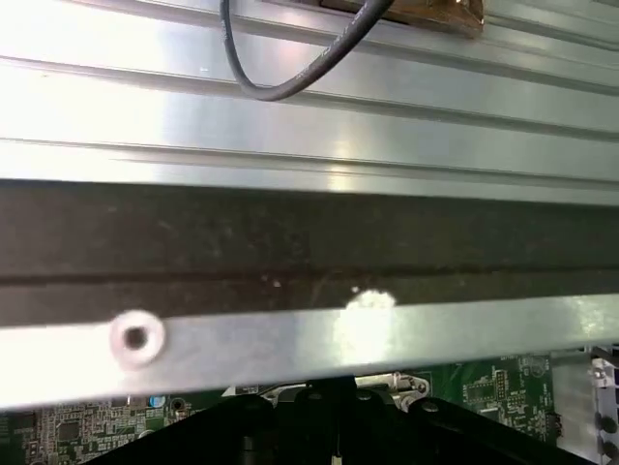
- Estimate the distance from the camera to point (260, 108).
- 0.226 m
- What's the range from the camera to point (505, 109)?
- 0.282 m
- What's the depth to point (188, 62)?
- 0.212 m
- Is the gap between the camera and point (368, 170) smaller than 0.16 m? True or false?
- false
- Guess how far point (357, 122) is from the lens.
- 0.246 m
- Say the depth of point (83, 423).
- 0.162 m
- What's the depth of point (324, 18) in this frame?
- 0.240 m
- Find the distance between point (188, 62) and point (260, 108).
- 0.046 m
